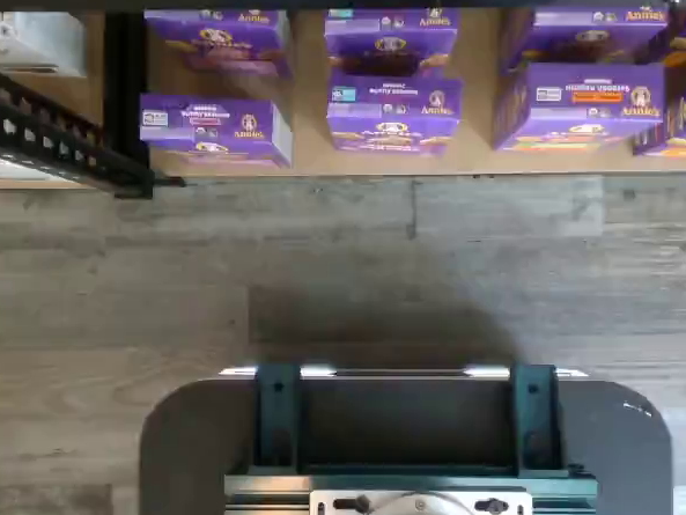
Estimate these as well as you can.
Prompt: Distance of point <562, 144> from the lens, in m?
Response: 0.853 m

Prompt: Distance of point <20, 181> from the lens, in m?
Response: 0.942 m

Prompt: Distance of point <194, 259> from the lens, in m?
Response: 1.016 m

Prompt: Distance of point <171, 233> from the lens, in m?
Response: 1.018 m

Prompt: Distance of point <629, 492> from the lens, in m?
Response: 0.657 m

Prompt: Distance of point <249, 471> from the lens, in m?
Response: 0.611 m

